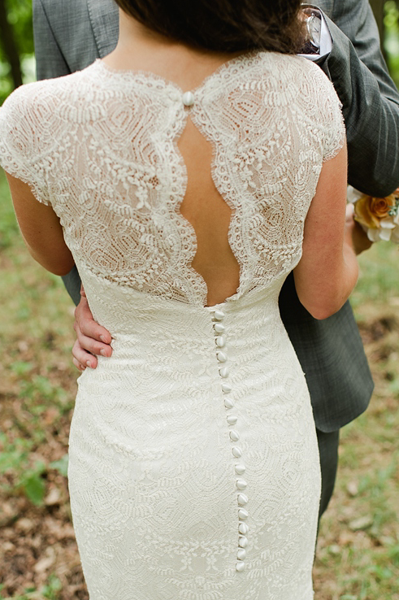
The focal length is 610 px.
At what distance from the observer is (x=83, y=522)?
1.53 metres

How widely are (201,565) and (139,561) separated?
15cm

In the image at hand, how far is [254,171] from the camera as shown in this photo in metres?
1.21

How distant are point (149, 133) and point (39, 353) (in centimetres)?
374

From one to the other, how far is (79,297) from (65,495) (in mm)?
1856

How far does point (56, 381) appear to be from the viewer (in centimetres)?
434

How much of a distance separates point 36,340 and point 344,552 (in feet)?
9.21

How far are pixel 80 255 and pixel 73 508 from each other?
696mm

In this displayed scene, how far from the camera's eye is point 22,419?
3.98m

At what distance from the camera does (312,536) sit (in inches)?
64.4

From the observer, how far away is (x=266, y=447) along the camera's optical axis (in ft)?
4.75

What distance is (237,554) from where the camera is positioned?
4.79 feet

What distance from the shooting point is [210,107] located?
1.15m

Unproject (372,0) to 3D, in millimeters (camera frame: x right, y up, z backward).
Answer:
(849, 1469, -3037)

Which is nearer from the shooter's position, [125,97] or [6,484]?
[125,97]

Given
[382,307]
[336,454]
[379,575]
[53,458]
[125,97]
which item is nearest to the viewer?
[125,97]

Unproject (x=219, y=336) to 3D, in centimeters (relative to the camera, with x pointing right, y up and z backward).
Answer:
(4, -8, -139)

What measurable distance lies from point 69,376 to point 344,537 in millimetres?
2170

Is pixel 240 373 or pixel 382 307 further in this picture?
pixel 382 307

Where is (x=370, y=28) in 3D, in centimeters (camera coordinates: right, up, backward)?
(49, 77, -177)

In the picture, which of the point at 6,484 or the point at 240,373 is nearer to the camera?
the point at 240,373

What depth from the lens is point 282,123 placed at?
120cm

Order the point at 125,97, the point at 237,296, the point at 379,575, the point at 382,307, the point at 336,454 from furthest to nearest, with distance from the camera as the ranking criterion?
the point at 382,307 → the point at 379,575 → the point at 336,454 → the point at 237,296 → the point at 125,97
